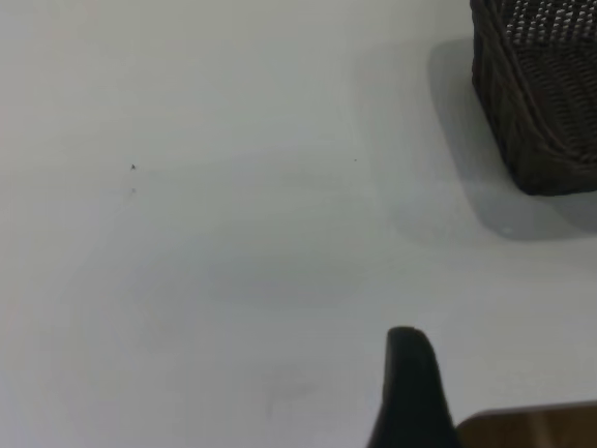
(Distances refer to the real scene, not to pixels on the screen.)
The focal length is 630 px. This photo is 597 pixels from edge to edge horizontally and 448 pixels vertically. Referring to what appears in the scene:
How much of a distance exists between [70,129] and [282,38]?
0.644 ft

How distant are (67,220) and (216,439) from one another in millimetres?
195

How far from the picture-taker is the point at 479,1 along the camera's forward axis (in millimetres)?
452

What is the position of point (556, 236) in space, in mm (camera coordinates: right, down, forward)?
(192, 9, 474)

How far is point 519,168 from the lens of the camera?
46.7cm

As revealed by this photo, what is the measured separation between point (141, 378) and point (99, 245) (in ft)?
0.34

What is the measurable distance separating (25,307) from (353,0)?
15.10 inches

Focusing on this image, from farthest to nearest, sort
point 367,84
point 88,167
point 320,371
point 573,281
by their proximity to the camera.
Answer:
point 367,84
point 88,167
point 573,281
point 320,371

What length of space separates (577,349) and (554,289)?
0.146 feet

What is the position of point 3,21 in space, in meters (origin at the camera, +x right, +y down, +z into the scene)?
(-0.256, -0.176, 0.560)

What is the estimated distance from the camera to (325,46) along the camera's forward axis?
1.837ft

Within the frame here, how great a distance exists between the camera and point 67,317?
1.429 ft

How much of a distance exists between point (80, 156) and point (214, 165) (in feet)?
0.34

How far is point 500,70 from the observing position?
1.398ft

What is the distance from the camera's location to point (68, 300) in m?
0.44

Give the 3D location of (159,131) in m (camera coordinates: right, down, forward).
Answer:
(-0.111, -0.074, 0.511)

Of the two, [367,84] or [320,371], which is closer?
[320,371]

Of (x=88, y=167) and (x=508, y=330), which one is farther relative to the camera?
(x=88, y=167)

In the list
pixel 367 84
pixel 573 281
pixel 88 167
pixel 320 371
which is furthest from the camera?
pixel 367 84

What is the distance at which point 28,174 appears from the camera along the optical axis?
0.49m

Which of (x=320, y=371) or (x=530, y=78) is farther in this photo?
(x=530, y=78)

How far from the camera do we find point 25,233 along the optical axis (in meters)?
0.47

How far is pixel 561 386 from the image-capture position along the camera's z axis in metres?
0.42
